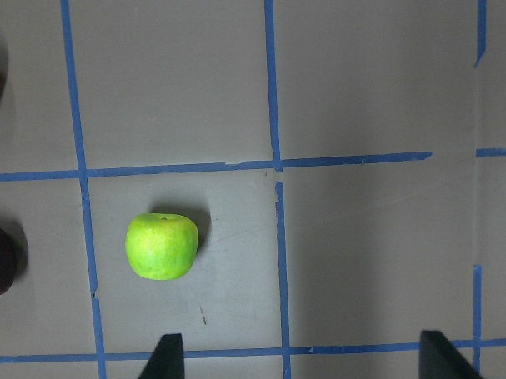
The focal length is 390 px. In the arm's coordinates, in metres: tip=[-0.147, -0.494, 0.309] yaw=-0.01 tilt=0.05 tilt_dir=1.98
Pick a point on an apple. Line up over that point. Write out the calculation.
Apple: pixel (162, 241)
Going straight down, the gripper lands at: (286, 229)
Error right in the image ~ -0.131 m
Error up in the image ~ 0.001 m
Image right, in the arm's axes = (cos(yaw), sin(yaw)) = (cos(-0.01), sin(-0.01)) = (1.000, -0.010)
Image up, in the arm's axes = (-sin(yaw), cos(yaw)) = (0.010, 1.000)
Move = error right * image right + error up * image up = -0.131 * (1.000, -0.010) + 0.001 * (0.010, 1.000) = (-0.131, 0.002) m
Target = tip + move = (-0.147, -0.494) + (-0.131, 0.002) = (-0.278, -0.492) m
Length of the move = sqrt((-0.131)**2 + 0.002**2) = 0.131 m
Lined up already (within 0.02 m)? 0.131 >= 0.02, so no
